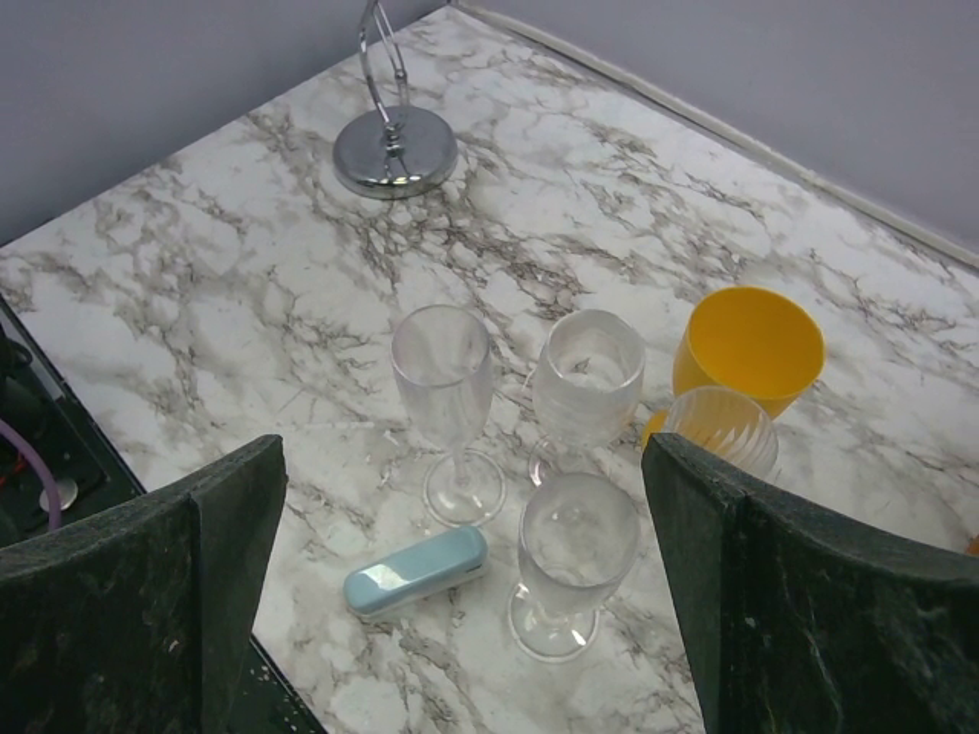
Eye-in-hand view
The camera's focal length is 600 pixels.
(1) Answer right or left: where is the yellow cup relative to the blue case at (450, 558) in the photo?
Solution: Right.
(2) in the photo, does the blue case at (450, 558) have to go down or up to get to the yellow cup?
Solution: Up.
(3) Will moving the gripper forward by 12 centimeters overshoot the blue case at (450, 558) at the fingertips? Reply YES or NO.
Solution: YES.
